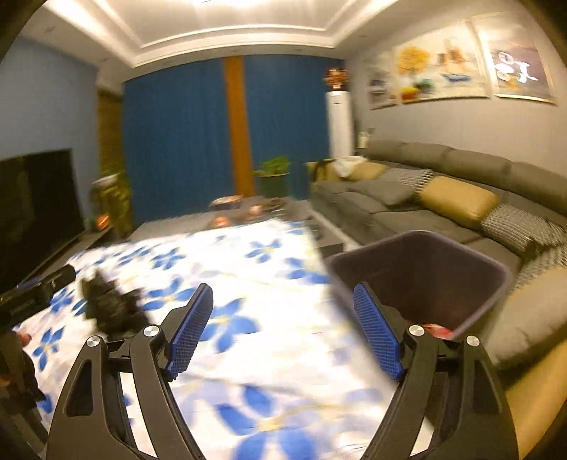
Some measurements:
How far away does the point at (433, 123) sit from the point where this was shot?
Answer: 161.0 centimeters
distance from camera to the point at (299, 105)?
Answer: 295.5 centimeters
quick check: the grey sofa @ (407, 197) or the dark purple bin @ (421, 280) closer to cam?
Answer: the dark purple bin
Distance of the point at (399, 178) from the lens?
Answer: 176.7 centimeters
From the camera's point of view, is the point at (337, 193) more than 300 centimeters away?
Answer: no
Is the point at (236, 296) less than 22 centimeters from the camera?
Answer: no
